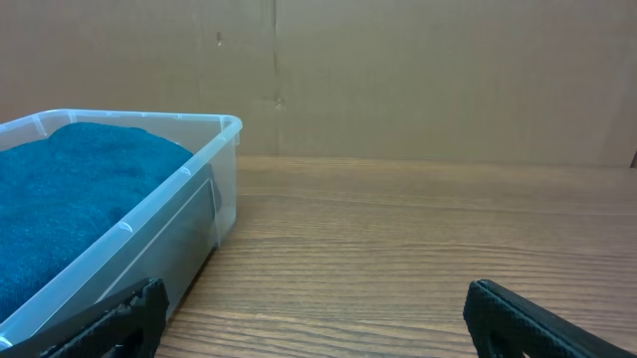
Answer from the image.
### From the fingertips, how far forward (along the gripper axis) is the blue cloth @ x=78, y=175, in inches? No need to be exact. Just the number.
8

### How far laterally do the gripper fingers have to travel to be aligned with the blue cloth, in inches? No need to be exact. Just the number. Count right as positive.
-9

